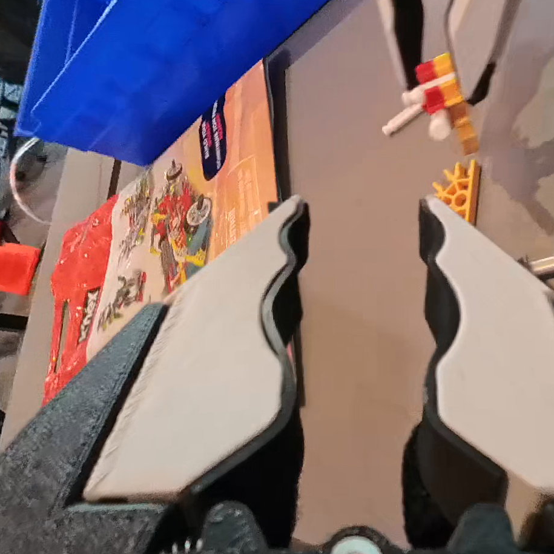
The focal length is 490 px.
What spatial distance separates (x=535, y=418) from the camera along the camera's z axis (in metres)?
0.066

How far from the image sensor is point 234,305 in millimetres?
96

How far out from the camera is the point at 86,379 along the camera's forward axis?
3.37 inches

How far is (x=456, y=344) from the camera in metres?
0.080

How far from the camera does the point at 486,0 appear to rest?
0.433 feet

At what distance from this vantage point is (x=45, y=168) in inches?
144.61

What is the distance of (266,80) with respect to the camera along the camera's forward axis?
33.0 centimetres

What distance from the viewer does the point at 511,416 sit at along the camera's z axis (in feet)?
0.221

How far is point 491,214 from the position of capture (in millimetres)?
196
